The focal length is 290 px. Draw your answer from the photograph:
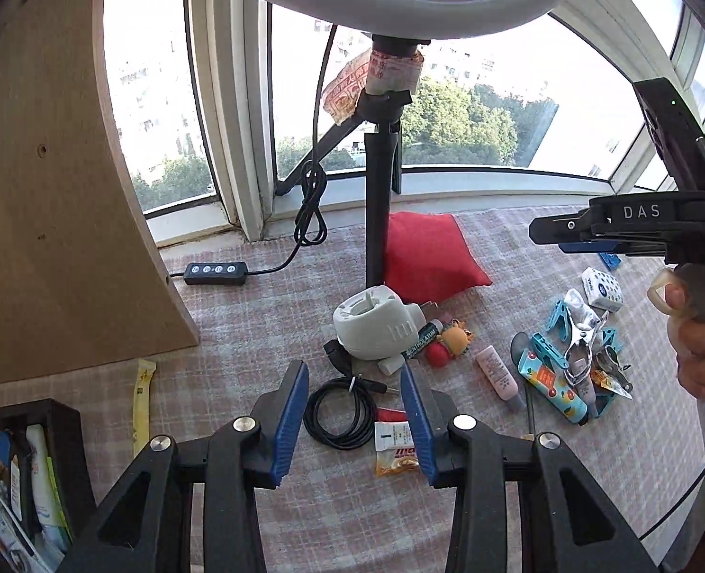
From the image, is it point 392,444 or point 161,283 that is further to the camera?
point 392,444

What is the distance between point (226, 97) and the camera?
0.554 ft

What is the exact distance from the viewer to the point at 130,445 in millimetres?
174

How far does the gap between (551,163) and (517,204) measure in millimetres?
161

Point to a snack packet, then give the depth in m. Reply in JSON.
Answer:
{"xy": [394, 453], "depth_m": 0.200}

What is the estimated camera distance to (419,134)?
33.2 centimetres

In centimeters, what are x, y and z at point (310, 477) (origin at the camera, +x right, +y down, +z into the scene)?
(-3.3, 14.8, 18.9)

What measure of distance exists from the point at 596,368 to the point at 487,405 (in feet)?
0.581

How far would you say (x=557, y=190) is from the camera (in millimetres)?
445

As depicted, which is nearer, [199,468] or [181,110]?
[199,468]

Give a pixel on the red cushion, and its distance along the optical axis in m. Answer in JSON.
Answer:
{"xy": [431, 258], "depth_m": 0.262}

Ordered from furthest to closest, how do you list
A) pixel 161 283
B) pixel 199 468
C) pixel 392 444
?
pixel 392 444, pixel 161 283, pixel 199 468

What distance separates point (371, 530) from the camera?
16.8cm

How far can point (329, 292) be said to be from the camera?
0.282 metres

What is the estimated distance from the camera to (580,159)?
44.3 centimetres

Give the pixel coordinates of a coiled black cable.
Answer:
[341,415]

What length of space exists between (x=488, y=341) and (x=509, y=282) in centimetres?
9.1

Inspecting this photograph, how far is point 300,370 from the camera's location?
110 mm

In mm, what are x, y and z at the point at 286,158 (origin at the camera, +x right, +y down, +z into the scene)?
(-73, -141, 293)

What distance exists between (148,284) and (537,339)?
36.2 centimetres
